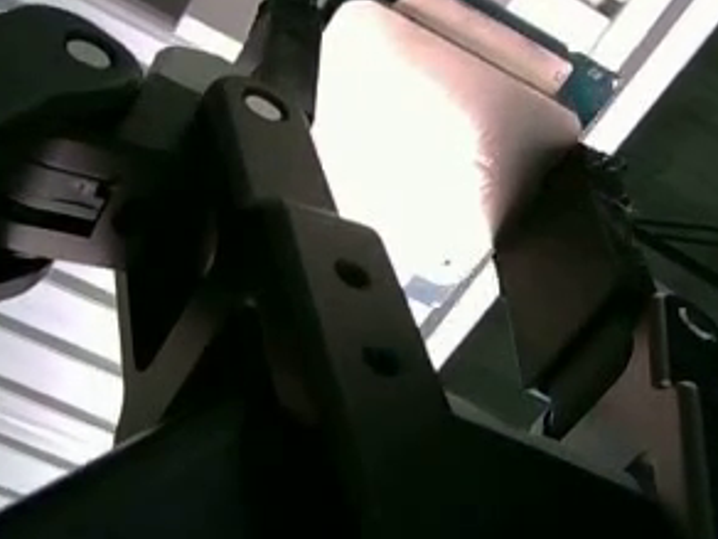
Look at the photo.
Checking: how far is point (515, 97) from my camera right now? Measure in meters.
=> 0.141m
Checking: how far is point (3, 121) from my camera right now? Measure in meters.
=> 0.089m
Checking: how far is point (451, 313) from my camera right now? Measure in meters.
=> 0.466m
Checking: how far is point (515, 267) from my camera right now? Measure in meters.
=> 0.151m
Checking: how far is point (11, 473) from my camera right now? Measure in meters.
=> 0.547m
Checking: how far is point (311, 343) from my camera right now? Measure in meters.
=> 0.078m
